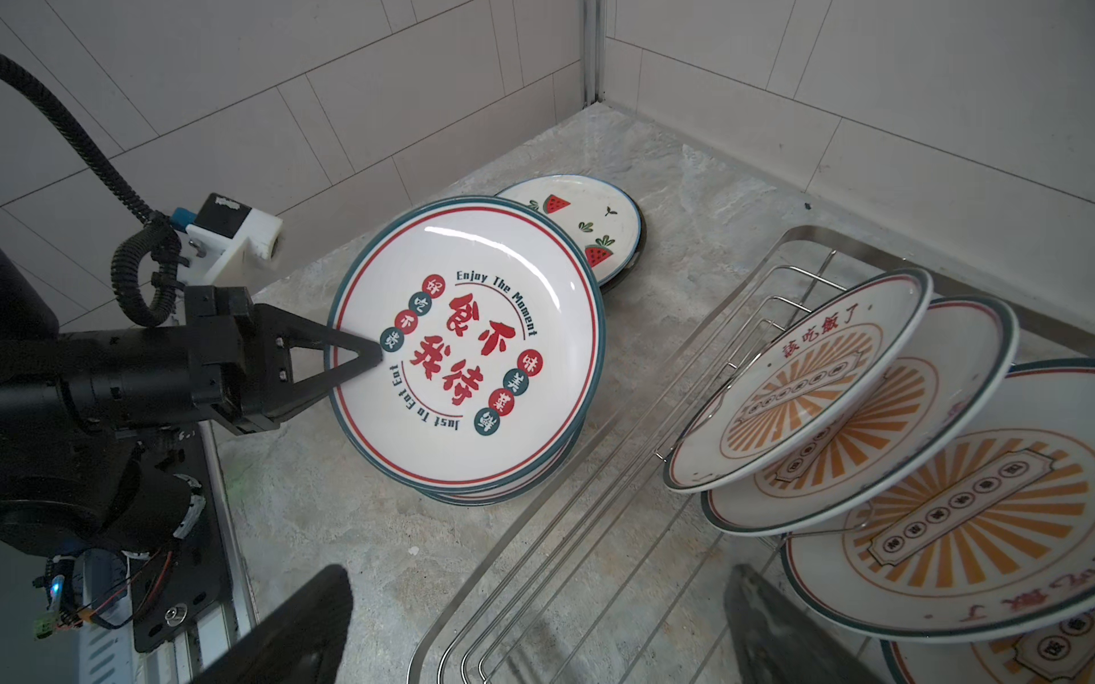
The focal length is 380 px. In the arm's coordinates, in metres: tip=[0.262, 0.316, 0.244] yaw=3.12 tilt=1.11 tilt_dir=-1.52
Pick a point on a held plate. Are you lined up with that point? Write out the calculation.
Held plate: at (467, 344)
Where the gripper would land if it went straight down: (565, 643)
Error right in the picture ≈ -0.057 m
Error up in the picture ≈ 0.167 m
Picture right, in the arm's axes = (cos(yaw), sin(yaw)) = (cos(3.12), sin(3.12)) = (-1.000, 0.022)
Picture up, in the arm's axes = (-sin(yaw), cos(yaw)) = (-0.022, -1.000)
Move = error right × picture right + error up × picture up = -0.057 × (-1.000, 0.022) + 0.167 × (-0.022, -1.000) = (0.053, -0.168) m
Target = tip + move = (0.262, 0.316) + (0.053, -0.168) = (0.315, 0.148) m
Length of the move = √(0.053² + (-0.168)²) = 0.176 m
Lined up (within 0.02 m)? 0.176 ≥ 0.02, so no
